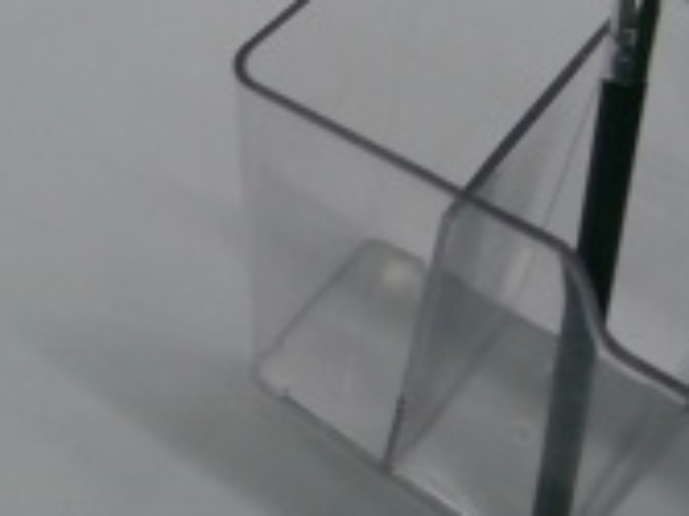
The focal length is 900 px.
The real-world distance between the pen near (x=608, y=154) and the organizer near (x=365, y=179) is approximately 5 cm.
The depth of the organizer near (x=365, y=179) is 14 cm.
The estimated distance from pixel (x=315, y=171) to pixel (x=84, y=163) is 14 cm.
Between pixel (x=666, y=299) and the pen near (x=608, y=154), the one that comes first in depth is the pen near (x=608, y=154).
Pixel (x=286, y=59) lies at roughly 16 cm from the camera.
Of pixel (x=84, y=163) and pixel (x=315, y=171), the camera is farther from pixel (x=84, y=163).
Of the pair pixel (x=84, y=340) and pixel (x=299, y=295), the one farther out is pixel (x=84, y=340).
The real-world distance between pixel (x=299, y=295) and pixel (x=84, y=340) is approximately 8 cm.
